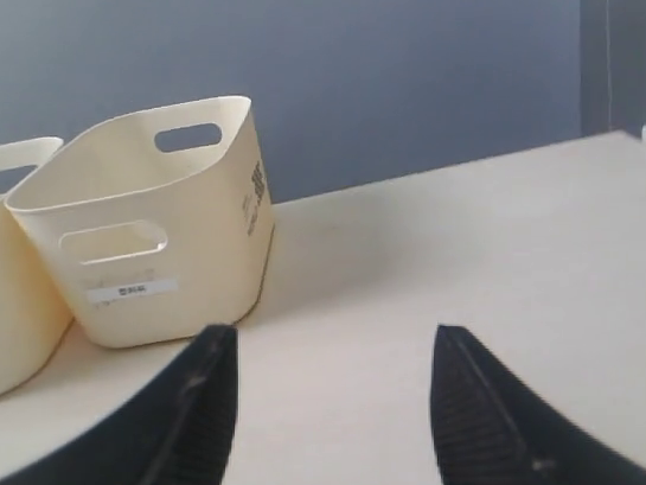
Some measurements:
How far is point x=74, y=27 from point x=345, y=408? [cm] 75.4 cm
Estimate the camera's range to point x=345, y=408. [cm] 39.1 cm
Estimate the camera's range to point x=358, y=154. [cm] 99.7 cm
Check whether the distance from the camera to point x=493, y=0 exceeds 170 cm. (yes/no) no
